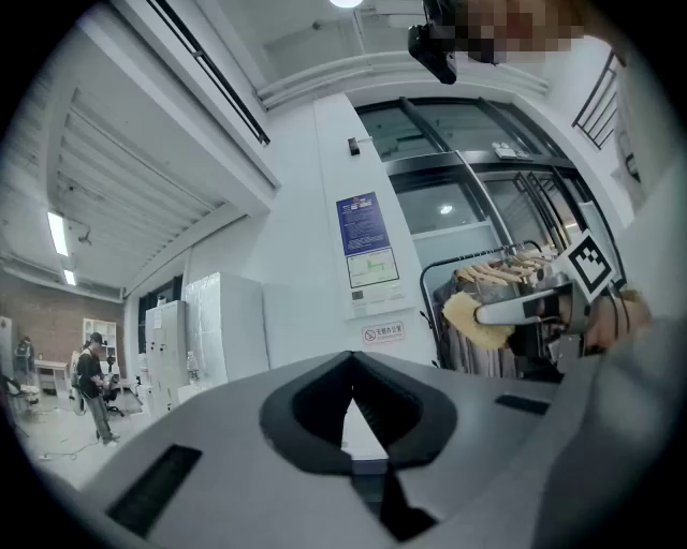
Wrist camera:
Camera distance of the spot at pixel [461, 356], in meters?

It's about 0.700 m away.

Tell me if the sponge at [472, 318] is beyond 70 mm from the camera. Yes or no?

yes

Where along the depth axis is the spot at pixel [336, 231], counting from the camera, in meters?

It's roughly 1.115 m from the lens.

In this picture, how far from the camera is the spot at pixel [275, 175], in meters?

The spot at pixel [275, 175] sits about 1.301 m away.

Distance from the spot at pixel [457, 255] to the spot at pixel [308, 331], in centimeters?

Roughly 133.2 cm.

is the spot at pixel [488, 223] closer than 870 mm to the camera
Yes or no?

no

